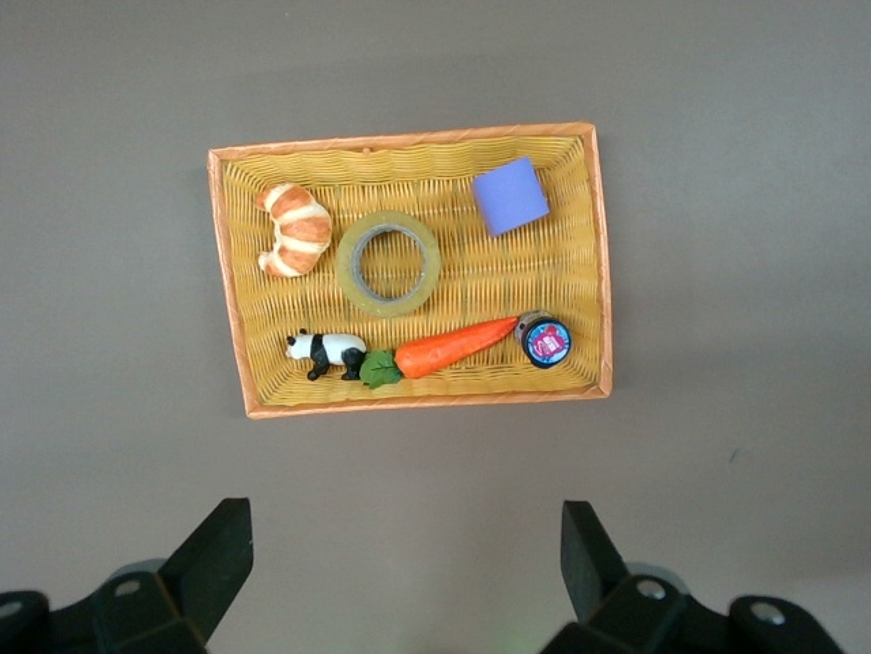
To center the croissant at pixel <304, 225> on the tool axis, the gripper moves 132 millimeters to the left and 140 millimeters up.
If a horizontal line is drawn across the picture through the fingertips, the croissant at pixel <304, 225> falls above it.
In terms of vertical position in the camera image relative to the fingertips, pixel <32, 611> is further down.
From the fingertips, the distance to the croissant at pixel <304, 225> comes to 441 millimeters.
